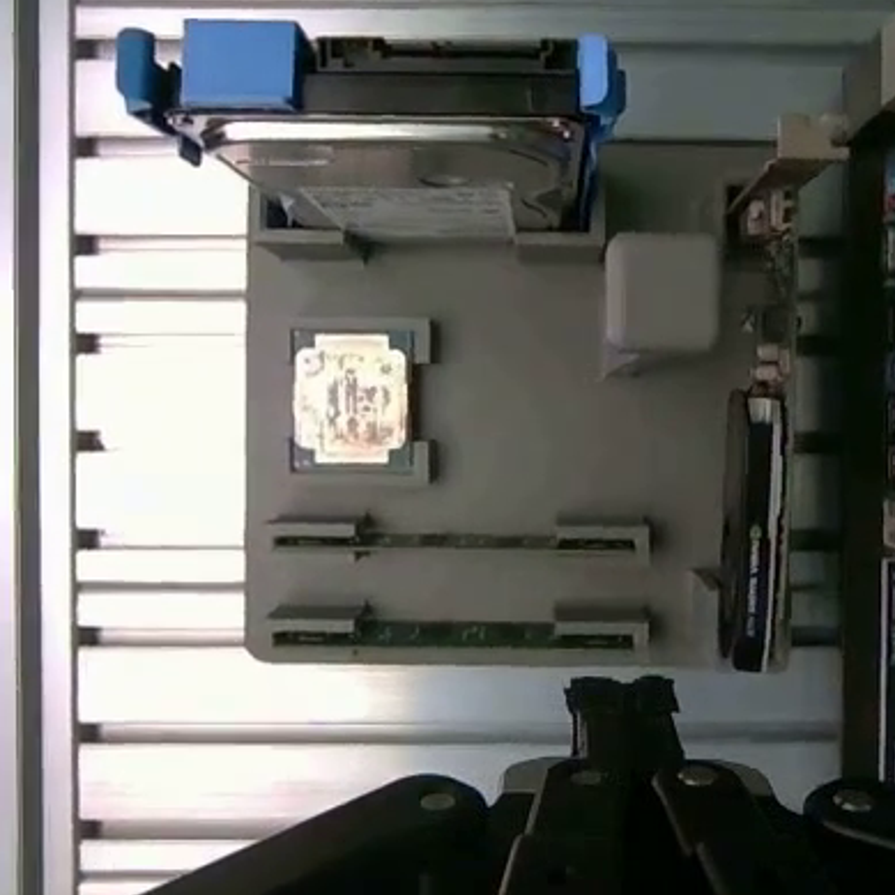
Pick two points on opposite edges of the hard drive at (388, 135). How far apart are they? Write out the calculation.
True span ~ 11.0 cm
Edges: (151, 124), (597, 145)
Apparent span = sqrt((597 - 151)**2 + (145 - 124)**2) = 446 px
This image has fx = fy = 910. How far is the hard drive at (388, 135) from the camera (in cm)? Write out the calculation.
Distance from the camera = focal length * true span / apparent span = 910 * 11.0 / 446 = 22.4 cm
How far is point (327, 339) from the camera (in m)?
0.345
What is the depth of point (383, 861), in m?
0.089
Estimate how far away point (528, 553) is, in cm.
35.9
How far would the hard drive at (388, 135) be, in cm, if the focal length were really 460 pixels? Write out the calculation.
Distance from the camera = focal length * true span / apparent span = 460 * 11.0 / 446 = 11.3 cm
